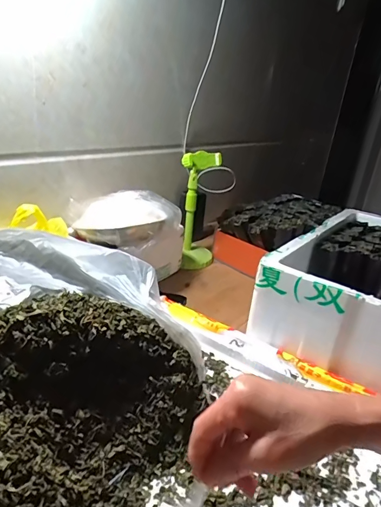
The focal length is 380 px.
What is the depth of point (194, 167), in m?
0.812
